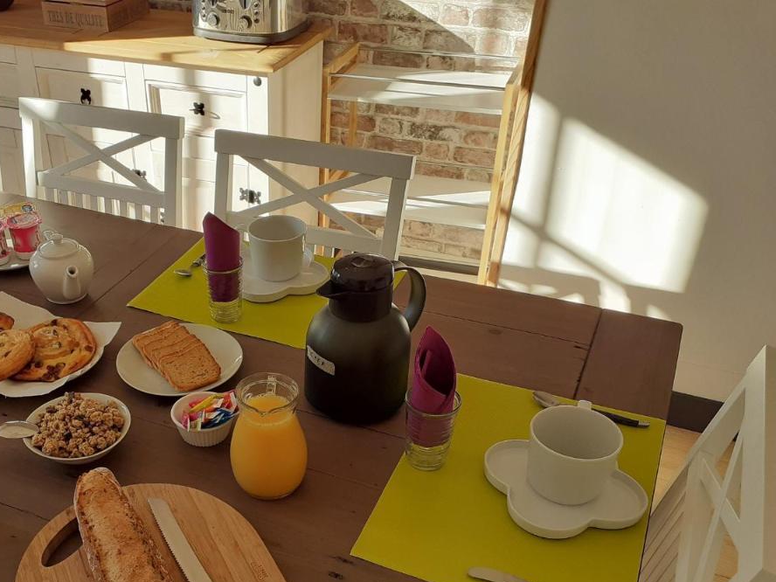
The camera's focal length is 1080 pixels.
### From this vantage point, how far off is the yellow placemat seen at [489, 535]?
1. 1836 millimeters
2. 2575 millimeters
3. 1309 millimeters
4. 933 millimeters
3

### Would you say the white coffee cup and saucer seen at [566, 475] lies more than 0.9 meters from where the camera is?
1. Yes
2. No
1

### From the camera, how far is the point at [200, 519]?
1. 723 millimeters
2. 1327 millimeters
2

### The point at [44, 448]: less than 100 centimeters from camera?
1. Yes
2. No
2

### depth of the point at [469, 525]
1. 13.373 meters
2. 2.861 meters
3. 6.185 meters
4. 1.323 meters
4

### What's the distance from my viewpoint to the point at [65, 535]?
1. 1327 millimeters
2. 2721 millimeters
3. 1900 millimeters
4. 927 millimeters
1

